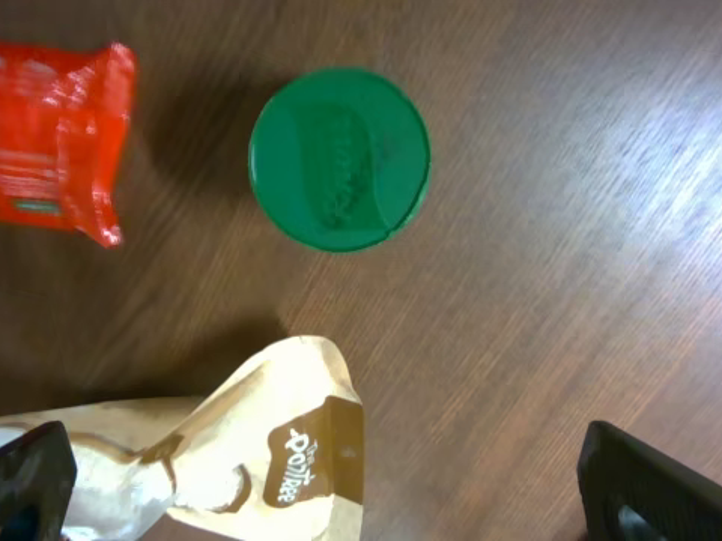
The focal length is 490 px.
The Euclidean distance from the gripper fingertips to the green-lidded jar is 108 millimetres.
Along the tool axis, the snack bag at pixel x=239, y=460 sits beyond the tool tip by 103 millimetres.
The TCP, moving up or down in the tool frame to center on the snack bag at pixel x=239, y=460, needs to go 110 millimetres down.
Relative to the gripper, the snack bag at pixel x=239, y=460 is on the left.
